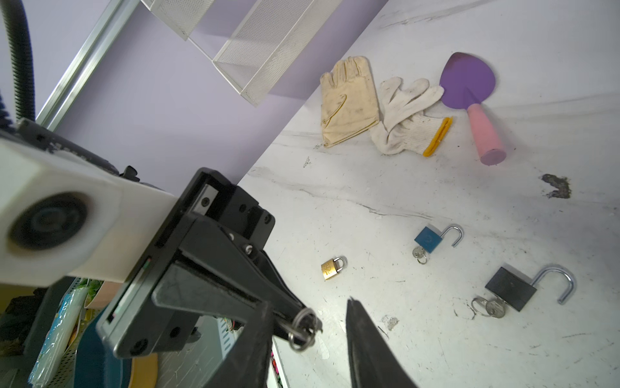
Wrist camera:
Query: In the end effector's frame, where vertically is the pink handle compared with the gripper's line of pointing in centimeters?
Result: Up 1.8 cm.
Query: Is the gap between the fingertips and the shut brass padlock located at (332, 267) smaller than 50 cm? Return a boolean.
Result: True
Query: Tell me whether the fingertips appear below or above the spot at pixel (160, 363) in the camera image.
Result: Above.
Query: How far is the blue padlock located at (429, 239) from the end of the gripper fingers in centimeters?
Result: 25.9 cm.
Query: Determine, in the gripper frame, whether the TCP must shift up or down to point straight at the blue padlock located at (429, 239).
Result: Down.
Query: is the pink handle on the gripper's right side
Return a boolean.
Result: True
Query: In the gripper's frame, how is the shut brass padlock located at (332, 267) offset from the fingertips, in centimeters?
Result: Right 4.6 cm / down 18.6 cm / forward 20.4 cm.
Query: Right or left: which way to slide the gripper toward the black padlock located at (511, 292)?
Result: Right.
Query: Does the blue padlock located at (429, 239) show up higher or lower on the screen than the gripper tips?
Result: Higher.
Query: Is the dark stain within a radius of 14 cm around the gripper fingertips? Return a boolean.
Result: False
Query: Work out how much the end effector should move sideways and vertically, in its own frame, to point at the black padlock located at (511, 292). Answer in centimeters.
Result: Right 21.7 cm / down 10.7 cm.
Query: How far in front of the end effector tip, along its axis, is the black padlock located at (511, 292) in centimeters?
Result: 9.4 cm.
